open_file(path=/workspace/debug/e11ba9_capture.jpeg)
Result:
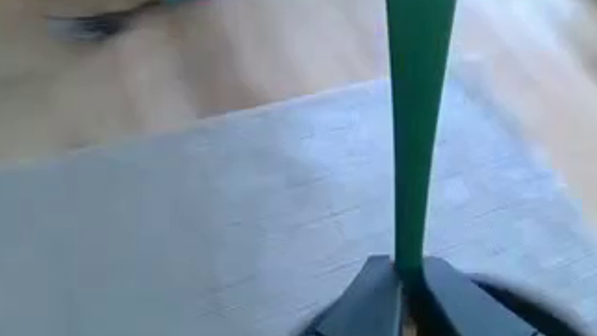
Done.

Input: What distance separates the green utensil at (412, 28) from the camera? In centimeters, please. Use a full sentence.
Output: The green utensil at (412, 28) has a depth from the camera of 7.7 cm.
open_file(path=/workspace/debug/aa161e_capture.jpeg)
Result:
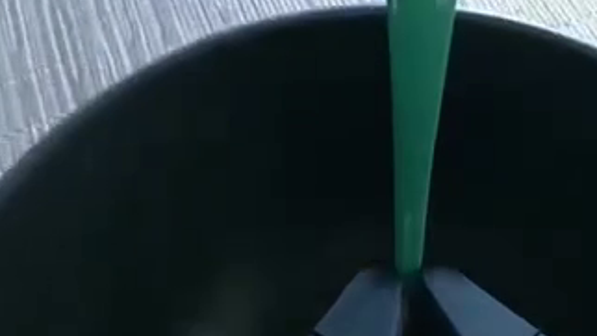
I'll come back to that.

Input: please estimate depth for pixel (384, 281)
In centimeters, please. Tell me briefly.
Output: The picture puts pixel (384, 281) at a depth of 9.2 cm.
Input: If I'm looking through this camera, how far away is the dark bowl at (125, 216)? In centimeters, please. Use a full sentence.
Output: The range from the camera to the dark bowl at (125, 216) is 12.2 cm.
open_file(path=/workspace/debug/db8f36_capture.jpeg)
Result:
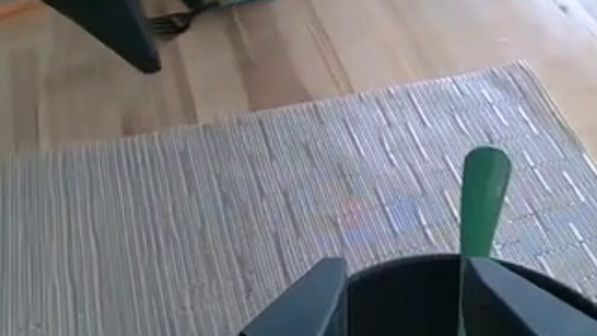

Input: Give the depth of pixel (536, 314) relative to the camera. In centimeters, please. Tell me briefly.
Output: Measured from the camera, pixel (536, 314) is 7.7 cm away.
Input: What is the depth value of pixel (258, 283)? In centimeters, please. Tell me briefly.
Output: The distance between the lens and pixel (258, 283) is 29.7 cm.
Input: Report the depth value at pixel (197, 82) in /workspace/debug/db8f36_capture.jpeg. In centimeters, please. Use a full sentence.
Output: The picture puts pixel (197, 82) in /workspace/debug/db8f36_capture.jpeg at a depth of 38.9 cm.
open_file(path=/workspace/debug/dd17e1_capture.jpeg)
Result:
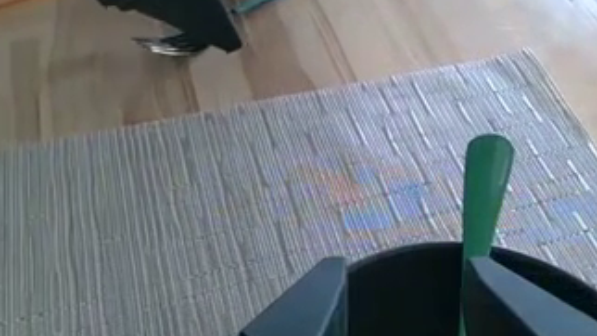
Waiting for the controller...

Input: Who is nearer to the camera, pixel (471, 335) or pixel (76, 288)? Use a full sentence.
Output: Of pixel (76, 288) and pixel (471, 335), the one nearer the lens is pixel (471, 335).
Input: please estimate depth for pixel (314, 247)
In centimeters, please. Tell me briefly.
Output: The distance from the camera to pixel (314, 247) is 30.5 cm.
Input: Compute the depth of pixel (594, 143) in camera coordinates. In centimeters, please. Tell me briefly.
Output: Along the camera's viewing axis, pixel (594, 143) is 35.3 cm out.
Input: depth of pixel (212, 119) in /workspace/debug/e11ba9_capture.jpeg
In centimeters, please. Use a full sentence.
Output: The picture puts pixel (212, 119) in /workspace/debug/e11ba9_capture.jpeg at a depth of 36.3 cm.
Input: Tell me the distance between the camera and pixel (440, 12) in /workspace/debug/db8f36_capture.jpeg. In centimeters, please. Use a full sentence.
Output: Seen from the camera, pixel (440, 12) in /workspace/debug/db8f36_capture.jpeg lies at a depth of 44.6 cm.
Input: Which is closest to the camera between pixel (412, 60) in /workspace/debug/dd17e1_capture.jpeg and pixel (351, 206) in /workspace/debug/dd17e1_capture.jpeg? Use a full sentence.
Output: The nearer to the camera, of pixel (412, 60) in /workspace/debug/dd17e1_capture.jpeg and pixel (351, 206) in /workspace/debug/dd17e1_capture.jpeg, is pixel (351, 206) in /workspace/debug/dd17e1_capture.jpeg.
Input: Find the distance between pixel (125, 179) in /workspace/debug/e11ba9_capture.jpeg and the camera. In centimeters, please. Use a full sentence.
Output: In camera coordinates, pixel (125, 179) in /workspace/debug/e11ba9_capture.jpeg has a depth of 33.2 cm.
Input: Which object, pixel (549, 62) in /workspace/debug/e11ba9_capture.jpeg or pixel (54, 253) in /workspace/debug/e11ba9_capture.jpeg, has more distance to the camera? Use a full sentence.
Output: Between pixel (549, 62) in /workspace/debug/e11ba9_capture.jpeg and pixel (54, 253) in /workspace/debug/e11ba9_capture.jpeg, the object deeper in the scene is pixel (549, 62) in /workspace/debug/e11ba9_capture.jpeg.
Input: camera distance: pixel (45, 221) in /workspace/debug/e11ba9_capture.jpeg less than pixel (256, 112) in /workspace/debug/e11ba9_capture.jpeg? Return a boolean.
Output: True
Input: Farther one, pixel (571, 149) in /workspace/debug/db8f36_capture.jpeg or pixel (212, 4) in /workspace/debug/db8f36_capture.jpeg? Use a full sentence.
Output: Between pixel (571, 149) in /workspace/debug/db8f36_capture.jpeg and pixel (212, 4) in /workspace/debug/db8f36_capture.jpeg, the one lying at greater depth is pixel (212, 4) in /workspace/debug/db8f36_capture.jpeg.
